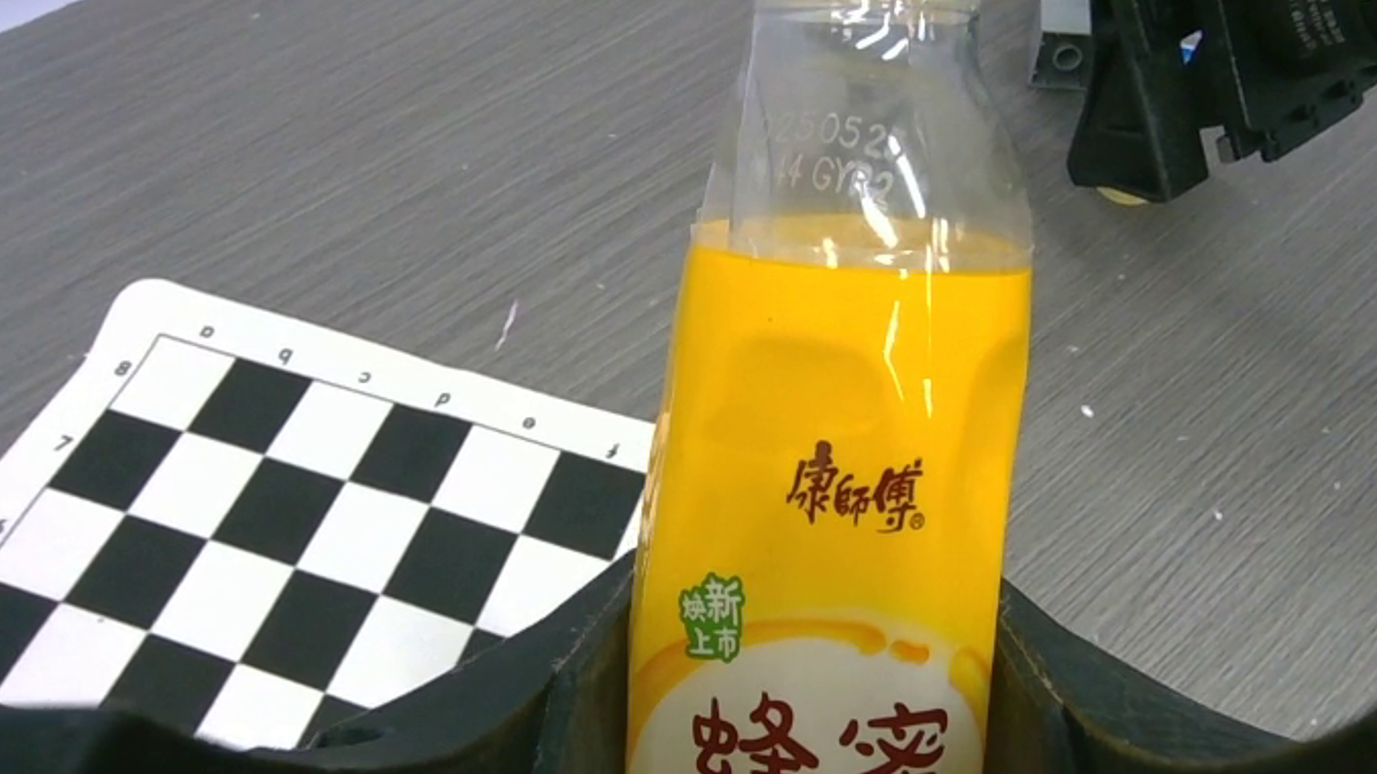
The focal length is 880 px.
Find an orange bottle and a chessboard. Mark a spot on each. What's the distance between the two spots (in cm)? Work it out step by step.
Orange bottle: pixel (852, 426), depth ≈ 8.8 cm
Chessboard: pixel (261, 487), depth ≈ 33.4 cm
Offset in the image plane ≈ 21.6 cm
Depth offset = 33.4 - 8.8 = 24.6 cm
Distance = sqrt(offset in the image plane^2 + depth offset^2) = sqrt(21.6^2 + 24.6^2) = 32.7 cm
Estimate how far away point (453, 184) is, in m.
0.402
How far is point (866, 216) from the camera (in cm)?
8.9
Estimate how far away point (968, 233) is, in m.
0.092
